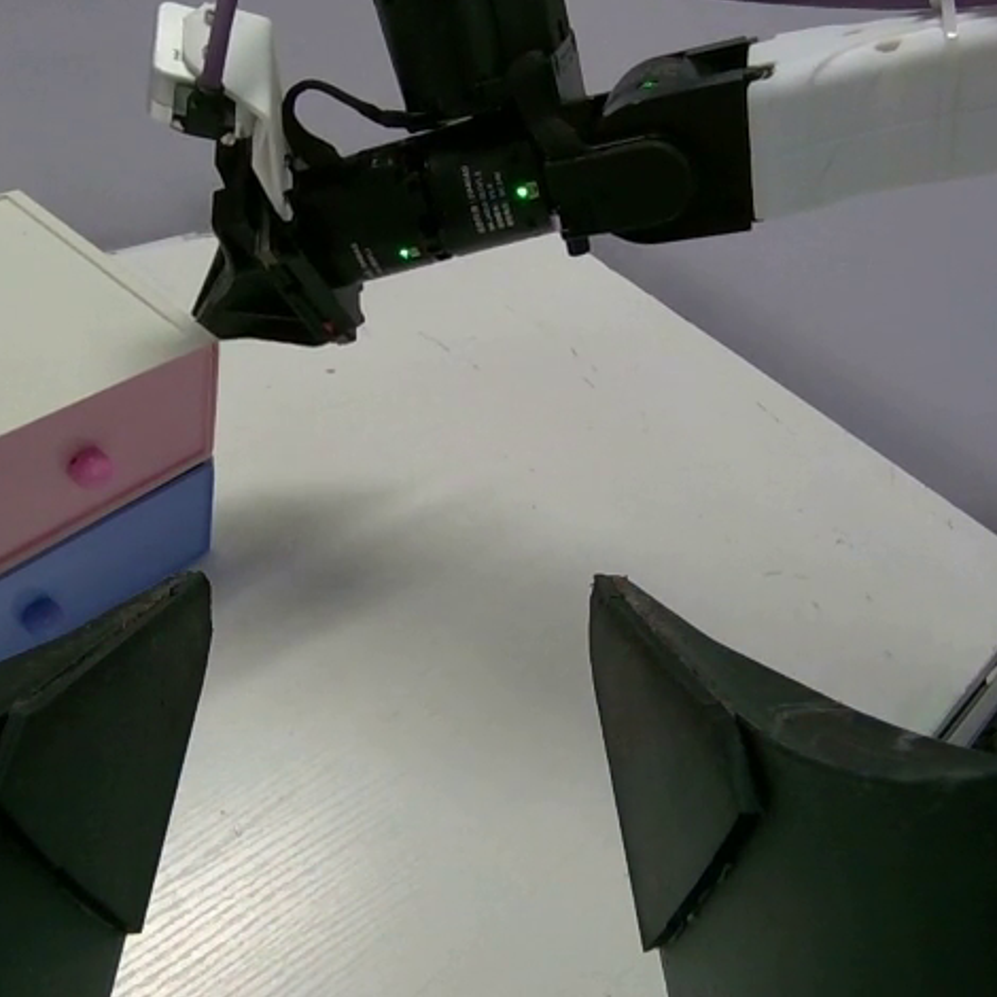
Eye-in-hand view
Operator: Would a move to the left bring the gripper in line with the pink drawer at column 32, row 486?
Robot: Yep.
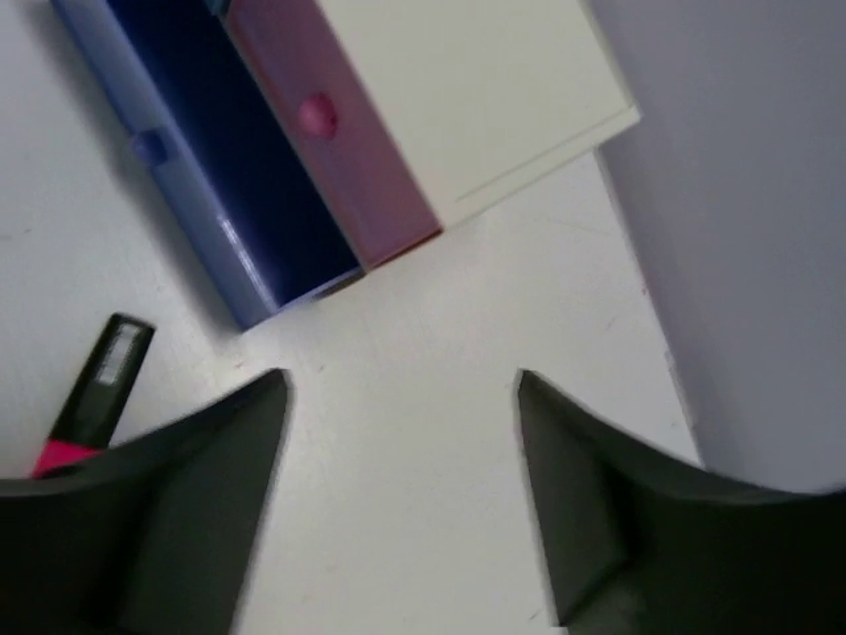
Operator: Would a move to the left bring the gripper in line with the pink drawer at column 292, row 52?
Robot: Yep.
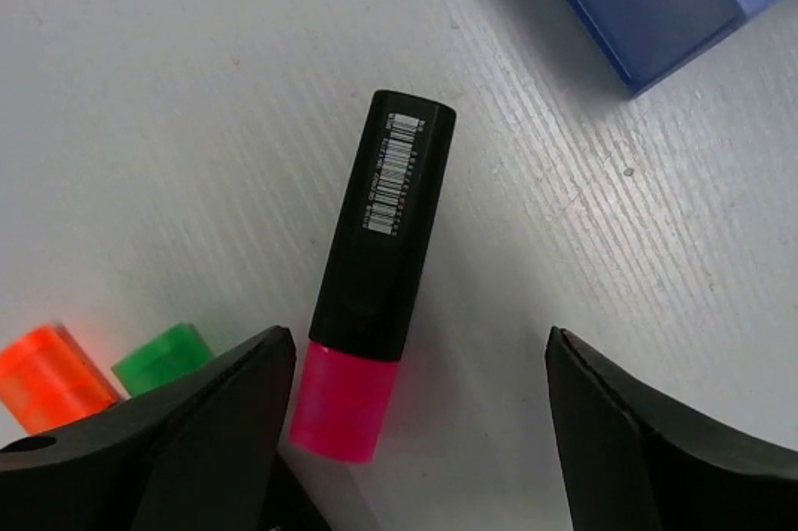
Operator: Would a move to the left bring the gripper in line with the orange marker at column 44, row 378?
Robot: Yep.
